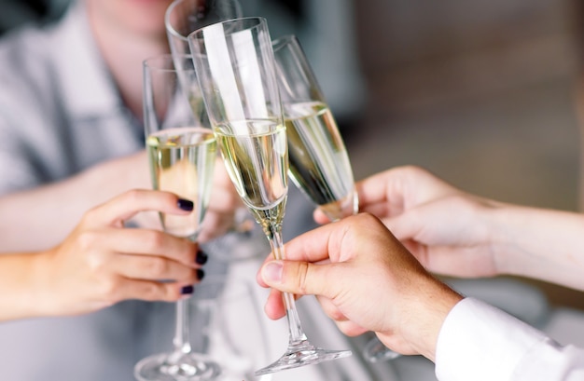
**Quick one: depth of the clear glass stemware at pixel 253,143, in cm?**
69.9

**What's the real length of the clear glass stemware at pixel 253,143, longest dimension, in cm?**
22.0

